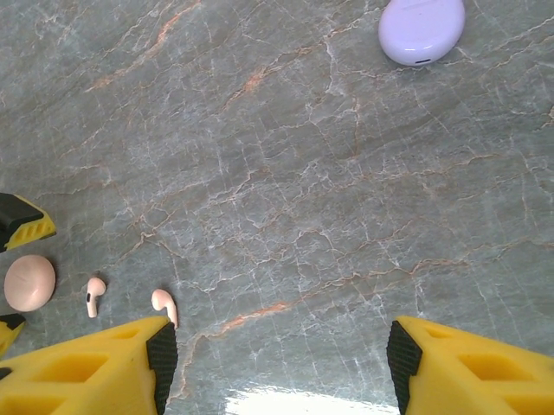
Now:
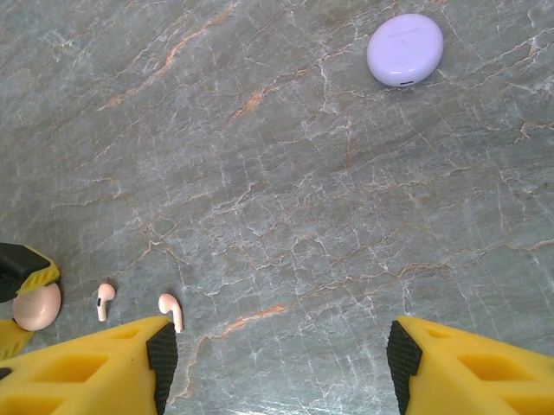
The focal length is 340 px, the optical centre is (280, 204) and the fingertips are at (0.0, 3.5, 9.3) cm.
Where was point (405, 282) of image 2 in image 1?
[418, 279]
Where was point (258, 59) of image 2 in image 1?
[258, 36]
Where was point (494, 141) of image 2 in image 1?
[519, 126]
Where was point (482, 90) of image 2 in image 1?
[507, 69]
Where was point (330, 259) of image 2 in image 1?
[336, 254]
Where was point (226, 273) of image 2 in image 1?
[224, 268]
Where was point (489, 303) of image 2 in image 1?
[510, 304]
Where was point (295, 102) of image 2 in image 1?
[299, 83]
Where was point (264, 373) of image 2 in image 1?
[265, 375]
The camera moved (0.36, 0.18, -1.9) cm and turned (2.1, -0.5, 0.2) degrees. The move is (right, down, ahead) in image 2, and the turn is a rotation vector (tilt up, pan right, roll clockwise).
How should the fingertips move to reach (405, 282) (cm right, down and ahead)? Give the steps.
Same point in image 1: (418, 279)
Lens distortion: small
Without the rotation = (418, 279) rotated by (-2.1, 0.5, -0.2) degrees = (423, 292)
Shift in x = 423 - 405 = 18 px
Pixels from centre = 423 - 280 = 143 px
Depth = (focal length × move right - pixels from centre × move ahead) / shift = (340 × 0.36 - 143 × (-1.9)) / 18 = (122.4 - (-271.7)) / 18 = 394.1 / 18 = 21.9 cm
Right of the camera = (x - centre x) × depth / focal length = (405 - 280) × 21.9 / 340 = 8.1 cm
Down from the camera = (y - centre y) × depth / focal length = (282 - 204) × 21.9 / 340 = 5.0 cm
Offset = (right, down, depth) - fingertips = (8.1, 5.0, 21.9) - (0.0, 3.5, 9.3) = (8.1, 1.5, 12.6) cm
Is that point where the fingertips would close? no
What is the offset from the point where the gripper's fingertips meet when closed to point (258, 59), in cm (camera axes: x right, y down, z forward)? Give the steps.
Same point in image 1: (258, 36)
Lens distortion: small
Without the rotation = (258, 36) rotated by (-2.1, 0.5, -0.2) degrees = (261, 51)
Shift in y = 51 - 59 = -8 px, too small to triangulate
Estimated depth ≈ 29.0 cm
Right of the camera = (x - centre x) × depth / focal length = (258 - 280) × 29.0 / 340 = -1.9 cm
Down from the camera = (y - centre y) × depth / focal length = (59 - 204) × 29.0 / 340 = -12.4 cm
Offset = (right, down, depth) - fingertips = (-1.9, -12.4, 29.0) - (0.0, 3.5, 9.3) = (-1.9, -15.9, 19.7) cm
Is that point where the fingertips would close? no
